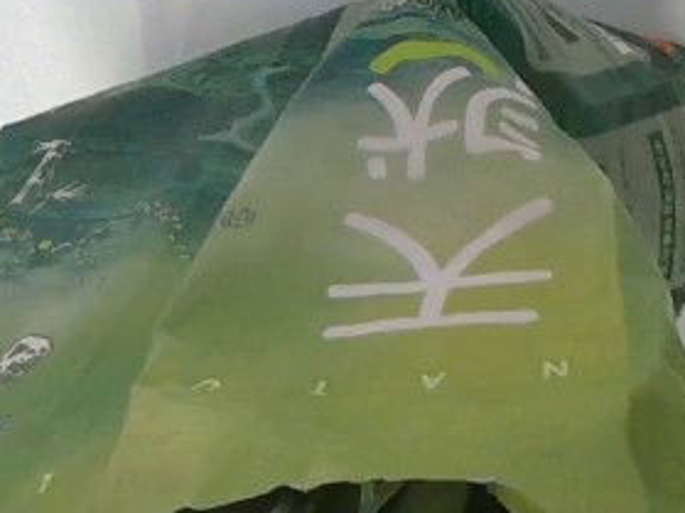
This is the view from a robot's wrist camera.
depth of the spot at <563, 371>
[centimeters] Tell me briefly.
Roughly 10.7 cm.

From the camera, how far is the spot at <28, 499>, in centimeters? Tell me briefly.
It's about 14.8 cm away.

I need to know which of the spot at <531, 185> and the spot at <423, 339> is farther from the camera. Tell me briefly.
The spot at <531, 185> lies farther out.

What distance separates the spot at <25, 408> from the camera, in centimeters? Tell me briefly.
About 16.8 cm.

